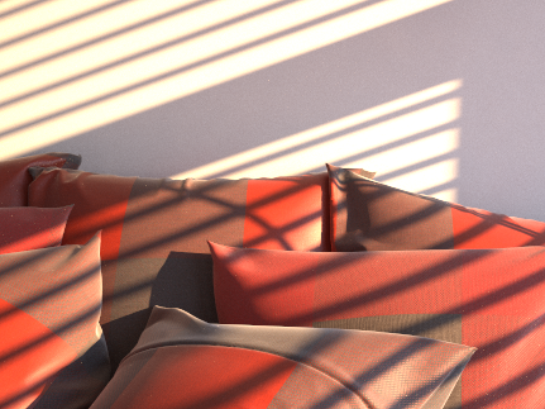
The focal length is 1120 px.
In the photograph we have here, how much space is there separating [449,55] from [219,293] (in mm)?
807

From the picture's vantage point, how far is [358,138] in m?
2.62

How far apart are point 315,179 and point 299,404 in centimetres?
80

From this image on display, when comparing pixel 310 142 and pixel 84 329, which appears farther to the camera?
pixel 310 142

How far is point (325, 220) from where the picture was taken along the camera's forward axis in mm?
2411

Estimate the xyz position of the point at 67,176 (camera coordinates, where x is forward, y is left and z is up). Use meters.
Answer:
(2.50, 0.45, 0.06)

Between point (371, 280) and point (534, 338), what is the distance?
1.04 ft

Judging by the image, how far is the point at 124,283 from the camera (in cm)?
230

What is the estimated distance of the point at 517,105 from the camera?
8.38 feet

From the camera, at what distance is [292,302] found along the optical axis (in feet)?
6.93

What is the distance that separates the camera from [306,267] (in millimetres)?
2158

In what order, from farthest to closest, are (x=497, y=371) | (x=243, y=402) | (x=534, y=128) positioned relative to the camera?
(x=534, y=128), (x=497, y=371), (x=243, y=402)

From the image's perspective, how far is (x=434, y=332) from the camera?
1.99 meters

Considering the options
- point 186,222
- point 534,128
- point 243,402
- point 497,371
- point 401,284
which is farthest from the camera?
point 534,128

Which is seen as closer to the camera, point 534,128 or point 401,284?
point 401,284

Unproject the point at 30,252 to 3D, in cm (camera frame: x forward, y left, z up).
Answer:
(225, 48, -9)

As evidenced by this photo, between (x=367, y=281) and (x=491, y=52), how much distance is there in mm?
741

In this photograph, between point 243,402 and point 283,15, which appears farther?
point 283,15

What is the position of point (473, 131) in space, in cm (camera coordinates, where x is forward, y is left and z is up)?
(258, -47, 17)

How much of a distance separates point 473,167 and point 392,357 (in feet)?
2.76

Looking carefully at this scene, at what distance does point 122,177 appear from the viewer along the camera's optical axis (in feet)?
8.17

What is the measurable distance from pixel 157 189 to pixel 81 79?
424 millimetres

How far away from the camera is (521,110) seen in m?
2.55
